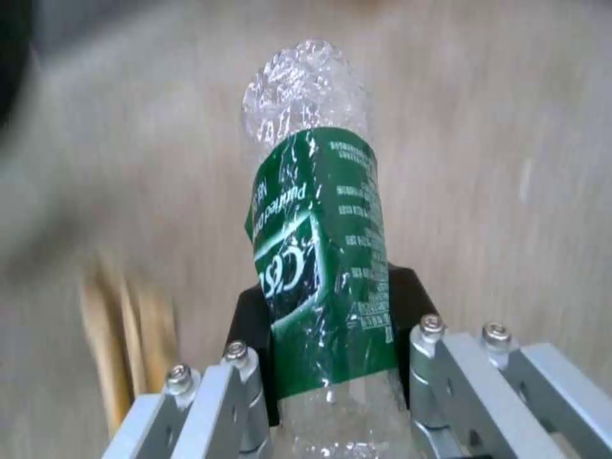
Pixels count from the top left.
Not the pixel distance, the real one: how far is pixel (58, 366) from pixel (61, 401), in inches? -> ~1.4 inches
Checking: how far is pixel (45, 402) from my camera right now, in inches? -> ~13.4 inches
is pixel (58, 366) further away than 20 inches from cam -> No
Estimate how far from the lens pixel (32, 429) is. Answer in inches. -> ~12.9 inches
